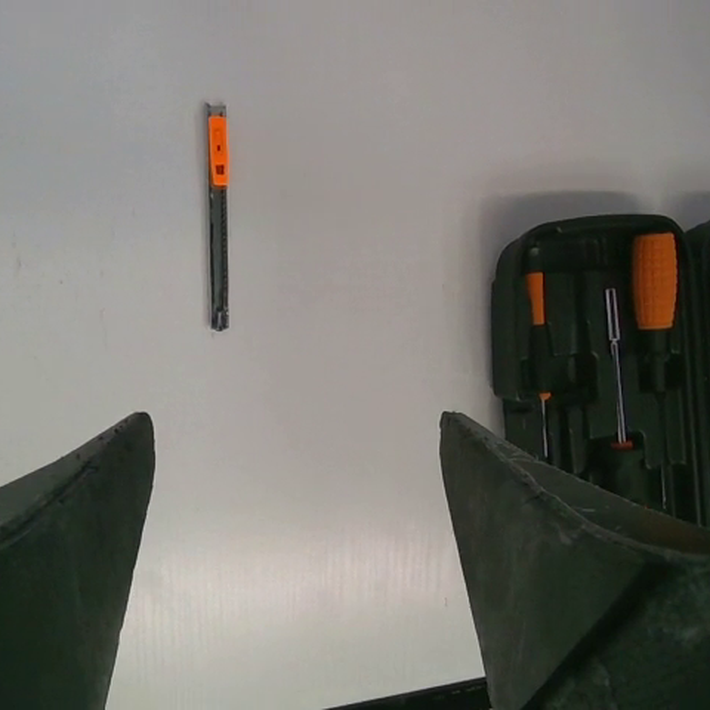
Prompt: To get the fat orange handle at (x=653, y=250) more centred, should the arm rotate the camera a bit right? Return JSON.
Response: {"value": "yes"}

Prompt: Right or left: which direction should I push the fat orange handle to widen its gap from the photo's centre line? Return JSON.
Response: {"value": "right"}

